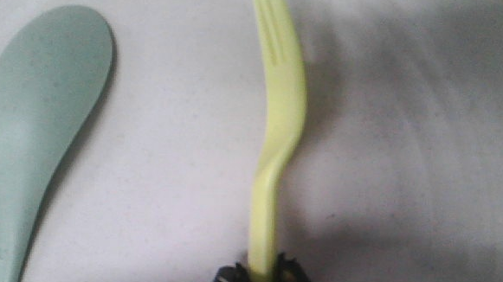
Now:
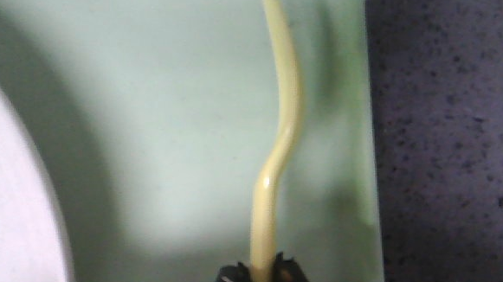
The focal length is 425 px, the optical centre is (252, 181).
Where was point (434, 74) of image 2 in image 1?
out of view
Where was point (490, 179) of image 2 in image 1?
out of view
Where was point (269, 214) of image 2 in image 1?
moved
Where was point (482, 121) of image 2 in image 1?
out of view
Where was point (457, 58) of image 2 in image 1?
out of view
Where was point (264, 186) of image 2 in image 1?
moved
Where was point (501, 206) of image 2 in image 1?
out of view
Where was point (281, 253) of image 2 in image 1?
moved
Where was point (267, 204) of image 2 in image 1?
moved
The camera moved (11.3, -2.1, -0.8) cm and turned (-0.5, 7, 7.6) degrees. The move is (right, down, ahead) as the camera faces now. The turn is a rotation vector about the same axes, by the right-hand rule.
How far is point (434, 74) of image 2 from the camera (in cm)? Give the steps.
Same point in image 1: out of view, so can't triangulate
Depth by eye ≈ 14.3 cm
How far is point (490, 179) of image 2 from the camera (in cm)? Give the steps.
Same point in image 1: out of view, so can't triangulate
Depth by eye ≈ 14.2 cm
